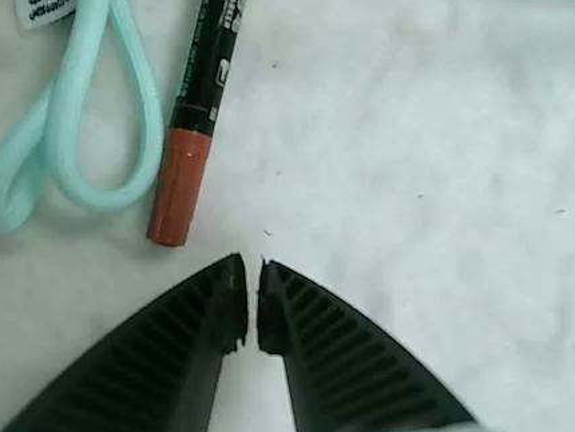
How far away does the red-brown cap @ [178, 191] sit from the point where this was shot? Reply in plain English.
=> Roughly 5.9 inches from the viewpoint.
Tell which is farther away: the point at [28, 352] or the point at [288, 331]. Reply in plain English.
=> The point at [28, 352], I'd say.
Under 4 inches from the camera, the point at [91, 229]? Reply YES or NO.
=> NO
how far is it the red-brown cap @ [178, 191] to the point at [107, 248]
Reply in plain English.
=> ~0.9 inches
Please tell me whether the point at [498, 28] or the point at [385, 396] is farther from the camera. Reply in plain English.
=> It would be the point at [498, 28].
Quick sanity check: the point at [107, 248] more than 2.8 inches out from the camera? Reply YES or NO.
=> YES
